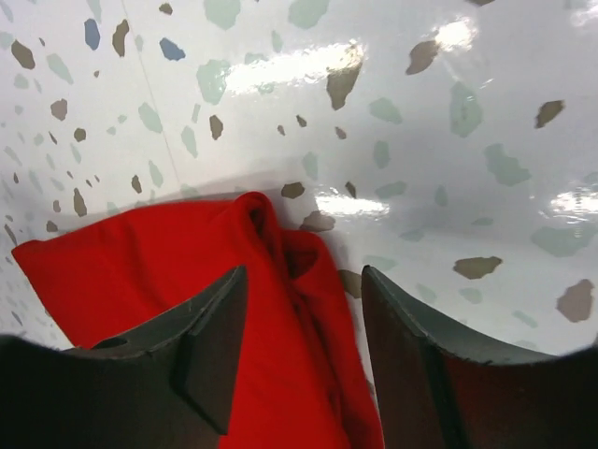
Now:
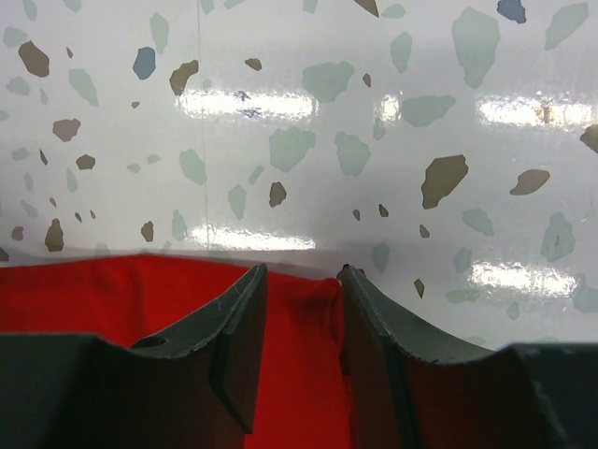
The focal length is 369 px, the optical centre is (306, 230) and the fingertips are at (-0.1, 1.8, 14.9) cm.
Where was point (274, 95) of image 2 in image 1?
[188, 34]
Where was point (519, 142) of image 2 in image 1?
[400, 17]
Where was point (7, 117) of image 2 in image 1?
[22, 110]
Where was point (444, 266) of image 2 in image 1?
[366, 163]
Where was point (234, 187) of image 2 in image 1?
[183, 129]
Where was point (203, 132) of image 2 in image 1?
[148, 85]
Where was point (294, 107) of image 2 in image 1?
[206, 40]
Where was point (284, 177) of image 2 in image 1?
[217, 109]
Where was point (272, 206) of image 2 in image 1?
[215, 139]
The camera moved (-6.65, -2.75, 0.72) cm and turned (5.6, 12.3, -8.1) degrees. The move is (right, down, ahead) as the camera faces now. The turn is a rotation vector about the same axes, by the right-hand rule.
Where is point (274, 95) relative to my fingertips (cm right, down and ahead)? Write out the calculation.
Match in image 1: (188, 34)
Lens distortion: small
Without the rotation = (188, 34) rotated by (-5.6, -12.3, 8.1) degrees = (130, 43)
Disparity in x = 130 − 274 = -144 px
Pixels from centre = 130 − 306 = -176 px
Depth = (focal length × move right − pixels from centre × move ahead) ÷ disparity = (369 × (-6.65) − (-176) × 0.72) ÷ (-144) = (-2453.85 − (-126.72)) ÷ (-144) = -2327.13 ÷ (-144) = 16.2 cm
Right of the camera = (x − centre x) × depth ÷ focal length = (274 − 306) × 16.2 ÷ 369 = -1.4 cm
Down from the camera = (y − centre y) × depth ÷ focal length = (95 − 230) × 16.2 ÷ 369 = -5.9 cm
Offset = (right, down, depth) − fingertips = (-1.4, -5.9, 16.2) − (-0.1, 1.8, 14.9) = (-1.3, -7.7, 1.3) cm
Between the fingers? no
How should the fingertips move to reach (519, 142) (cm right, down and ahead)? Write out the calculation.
Match in image 1: (400, 17)
Lens distortion: small
Without the rotation = (400, 17) rotated by (-5.6, -12.3, 8.1) degrees = (341, 78)
Disparity in x = 341 − 519 = -178 px
Pixels from centre = 341 − 306 = 35 px
Depth = (focal length × move right − pixels from centre × move ahead) ÷ disparity = (369 × (-6.65) − 35 × 0.72) ÷ (-178) = (-2453.85 − 25.2) ÷ (-178) = -2479.05 ÷ (-178) = 13.9 cm
Right of the camera = (x − centre x) × depth ÷ focal length = (519 − 306) × 13.9 ÷ 369 = 8.0 cm
Down from the camera = (y − centre y) × depth ÷ focal length = (142 − 230) × 13.9 ÷ 369 = -3.3 cm
Offset = (right, down, depth) − fingertips = (8.0, -3.3, 13.9) − (-0.1, 1.8, 14.9) = (8.1, -5.1, -1.0) cm
Between the fingers? no
